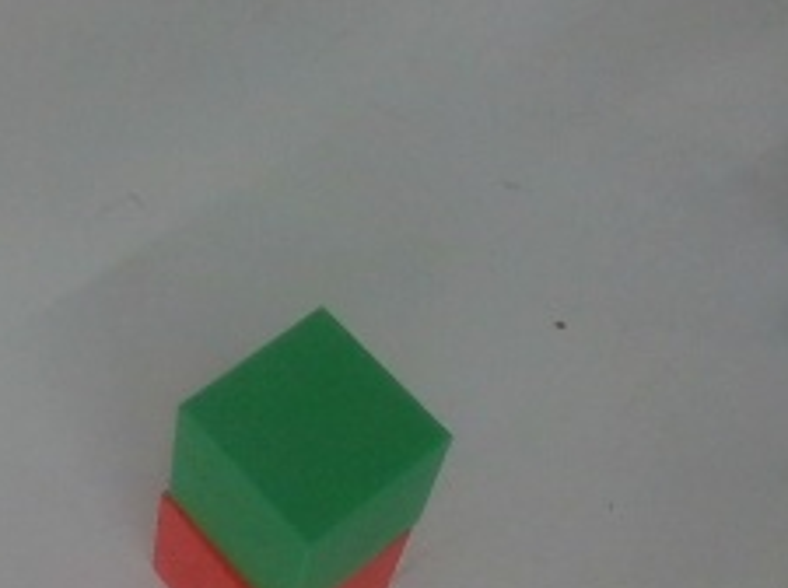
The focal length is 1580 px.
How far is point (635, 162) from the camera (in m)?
0.606
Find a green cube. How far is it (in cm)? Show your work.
Pixel: (313, 446)
Edges: (212, 537), (396, 381)
Size in pixels = √((396 − 212)² + (537 − 381)²) = 241 px
Actual size ≈ 6.5 cm
Depth = focal length × actual size / size in pixels = 1580 × 6.5 / 241 = 42.6 cm
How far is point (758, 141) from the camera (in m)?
0.614
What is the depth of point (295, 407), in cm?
39.7
